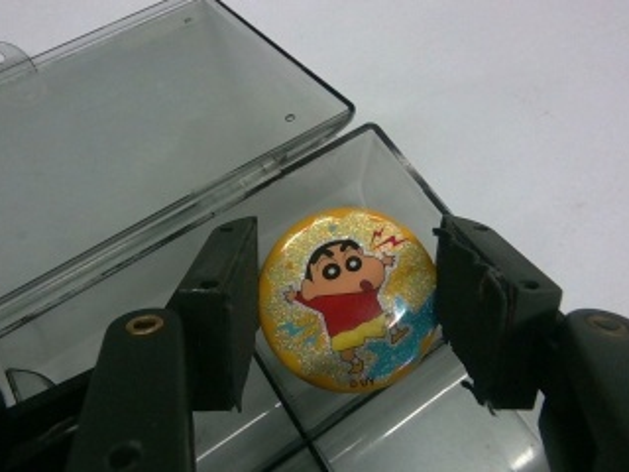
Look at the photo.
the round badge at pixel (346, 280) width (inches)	1.4
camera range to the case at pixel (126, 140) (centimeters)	17.1
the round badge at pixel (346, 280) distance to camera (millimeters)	90
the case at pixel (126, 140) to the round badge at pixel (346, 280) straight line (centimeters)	12.5
